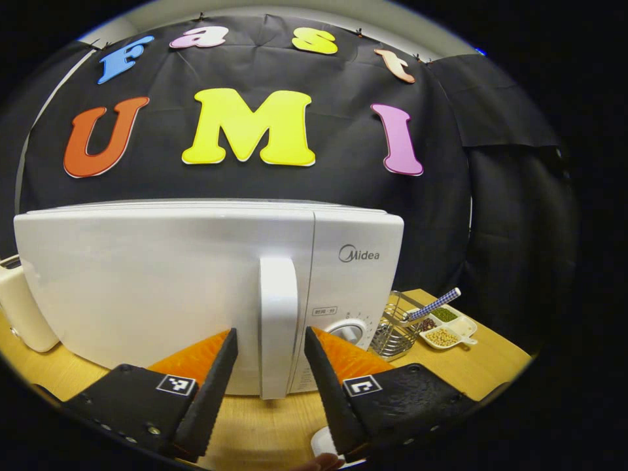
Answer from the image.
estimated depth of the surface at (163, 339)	0.11 meters
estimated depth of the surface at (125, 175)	0.37 meters
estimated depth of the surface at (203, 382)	0.06 meters
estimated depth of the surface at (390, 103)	0.59 meters
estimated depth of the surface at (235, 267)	0.11 meters
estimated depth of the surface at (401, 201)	0.63 meters
